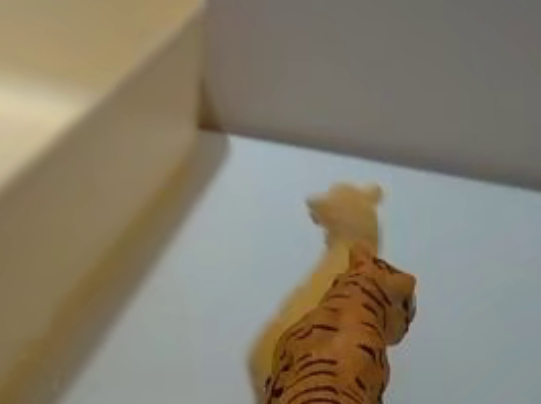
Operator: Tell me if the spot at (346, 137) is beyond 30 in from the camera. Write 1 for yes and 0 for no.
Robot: 0
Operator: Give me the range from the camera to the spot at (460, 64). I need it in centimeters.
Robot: Roughly 40 cm
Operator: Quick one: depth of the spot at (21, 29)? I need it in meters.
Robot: Roughly 0.44 m
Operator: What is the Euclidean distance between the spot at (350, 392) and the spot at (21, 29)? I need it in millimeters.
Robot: Roughly 339 mm
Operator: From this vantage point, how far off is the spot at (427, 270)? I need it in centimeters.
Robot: Roughly 35 cm
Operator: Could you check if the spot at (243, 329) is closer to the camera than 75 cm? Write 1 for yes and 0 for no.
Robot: 1
